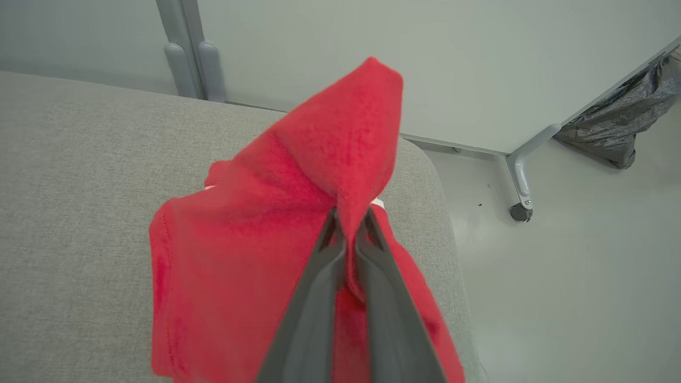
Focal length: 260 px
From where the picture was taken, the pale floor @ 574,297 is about 66.4 centimeters away.
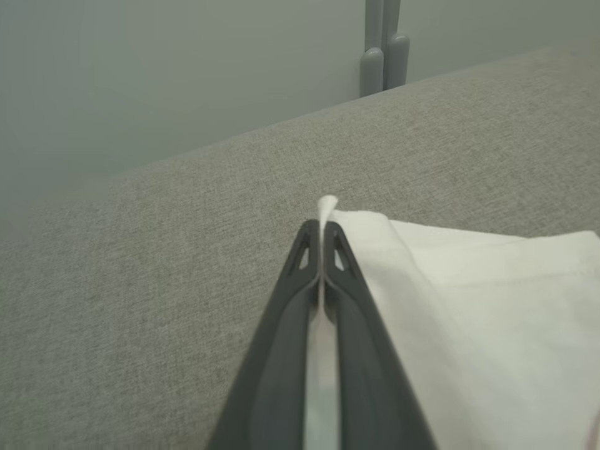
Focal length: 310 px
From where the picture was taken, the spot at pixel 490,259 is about 13.1 centimeters away.
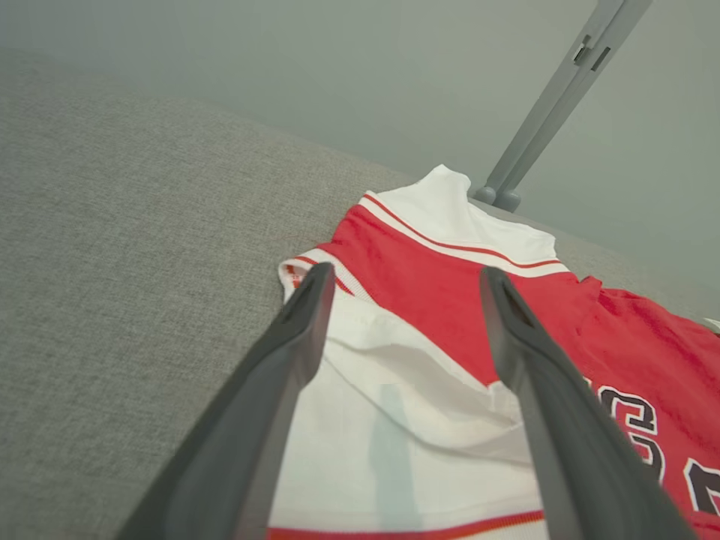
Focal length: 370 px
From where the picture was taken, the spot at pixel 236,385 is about 7.0 centimeters away.
